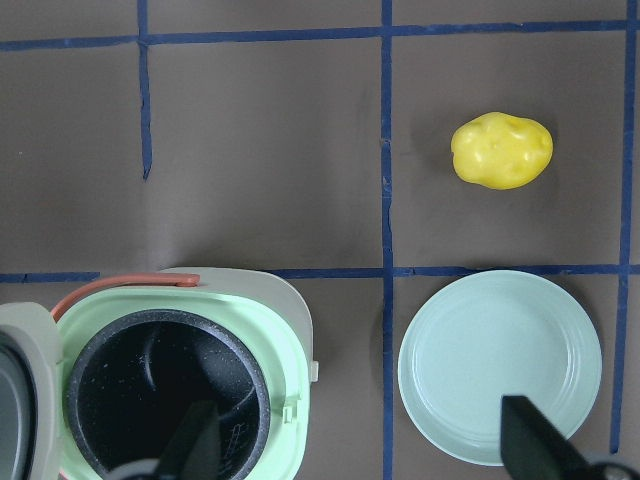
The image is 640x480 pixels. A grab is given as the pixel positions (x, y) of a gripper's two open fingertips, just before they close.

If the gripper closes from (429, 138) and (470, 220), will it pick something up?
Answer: No

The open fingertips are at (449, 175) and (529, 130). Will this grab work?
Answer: No

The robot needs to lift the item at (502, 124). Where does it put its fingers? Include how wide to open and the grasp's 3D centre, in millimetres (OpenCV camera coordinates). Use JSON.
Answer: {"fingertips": [[484, 198], [506, 107]], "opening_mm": 88, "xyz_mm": [166, -83, 446]}

